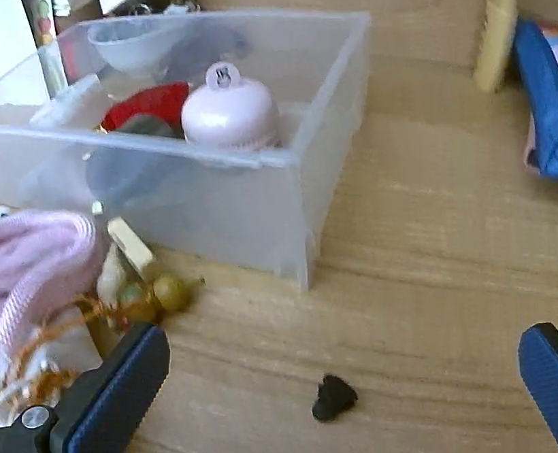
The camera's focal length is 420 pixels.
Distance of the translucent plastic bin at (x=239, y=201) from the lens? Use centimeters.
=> I'd say 17.1 cm.
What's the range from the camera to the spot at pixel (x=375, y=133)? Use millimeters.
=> That's 285 mm.
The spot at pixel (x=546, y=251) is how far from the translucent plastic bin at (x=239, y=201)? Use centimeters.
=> They're about 16.6 cm apart.
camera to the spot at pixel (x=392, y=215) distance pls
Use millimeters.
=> About 229 mm.
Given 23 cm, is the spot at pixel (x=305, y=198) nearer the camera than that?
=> yep
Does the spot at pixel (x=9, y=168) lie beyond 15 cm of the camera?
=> yep
